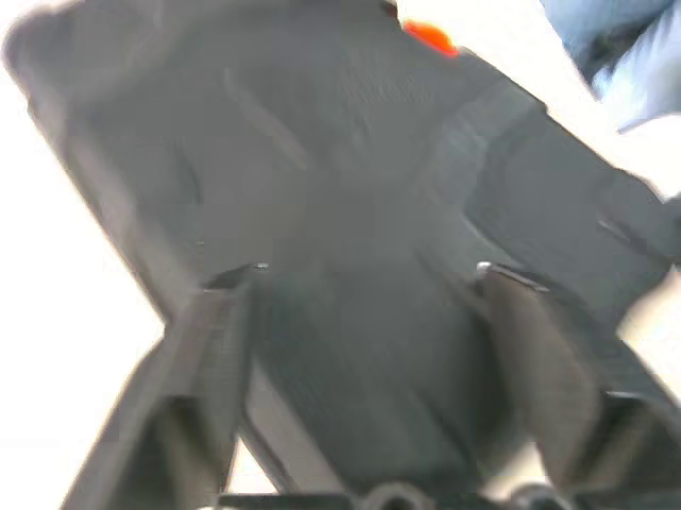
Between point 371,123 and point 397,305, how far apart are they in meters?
0.07

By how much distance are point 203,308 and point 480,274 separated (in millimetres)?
73

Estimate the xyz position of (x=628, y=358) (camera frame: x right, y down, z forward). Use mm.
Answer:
(46, 16, 66)

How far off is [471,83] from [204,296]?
134 mm

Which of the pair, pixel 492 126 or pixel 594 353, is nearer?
pixel 594 353

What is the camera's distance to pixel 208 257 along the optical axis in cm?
12.0

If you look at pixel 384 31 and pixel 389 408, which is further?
pixel 384 31

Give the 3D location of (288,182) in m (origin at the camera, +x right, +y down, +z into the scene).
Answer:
(-0.015, -0.023, 0.127)

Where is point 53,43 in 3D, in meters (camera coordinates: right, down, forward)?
(-0.113, -0.085, 0.165)

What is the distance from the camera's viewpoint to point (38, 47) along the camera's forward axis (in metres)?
0.17

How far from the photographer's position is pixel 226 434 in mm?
73

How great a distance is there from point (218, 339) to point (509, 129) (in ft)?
0.42

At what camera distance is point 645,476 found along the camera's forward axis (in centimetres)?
6.6

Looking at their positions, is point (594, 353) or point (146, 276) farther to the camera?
point (146, 276)

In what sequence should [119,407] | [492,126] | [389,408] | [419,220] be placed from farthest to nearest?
1. [492,126]
2. [419,220]
3. [389,408]
4. [119,407]

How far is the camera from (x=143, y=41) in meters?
0.16

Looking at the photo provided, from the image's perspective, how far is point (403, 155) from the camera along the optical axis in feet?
0.45

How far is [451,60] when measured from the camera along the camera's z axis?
0.549ft

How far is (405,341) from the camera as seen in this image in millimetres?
104

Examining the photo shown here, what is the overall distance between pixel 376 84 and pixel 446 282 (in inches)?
3.32

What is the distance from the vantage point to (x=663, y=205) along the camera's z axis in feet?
0.43

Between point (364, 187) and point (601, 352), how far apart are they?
80mm

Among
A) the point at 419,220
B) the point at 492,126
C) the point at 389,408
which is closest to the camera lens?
the point at 389,408
